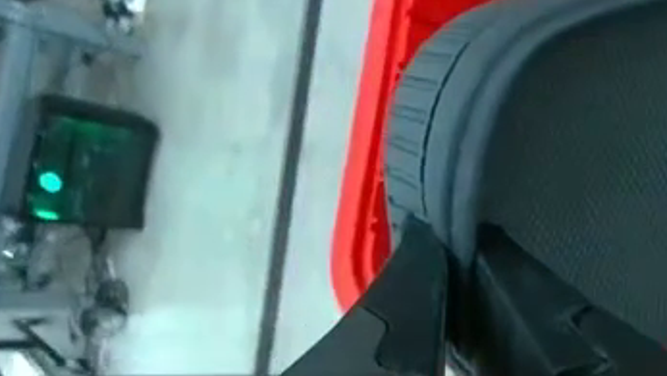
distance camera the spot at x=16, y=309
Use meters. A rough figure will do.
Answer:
2.6 m.
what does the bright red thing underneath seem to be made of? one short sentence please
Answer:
it seems to be made of plastic.
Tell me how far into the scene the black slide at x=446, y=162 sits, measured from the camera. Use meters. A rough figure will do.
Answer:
0.1 m.
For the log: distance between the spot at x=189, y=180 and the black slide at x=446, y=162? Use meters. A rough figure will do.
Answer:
2.4 m.
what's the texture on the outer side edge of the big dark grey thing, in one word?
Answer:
ridged
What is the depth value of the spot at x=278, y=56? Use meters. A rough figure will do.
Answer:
2.2 m.
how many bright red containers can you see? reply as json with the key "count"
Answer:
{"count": 1}
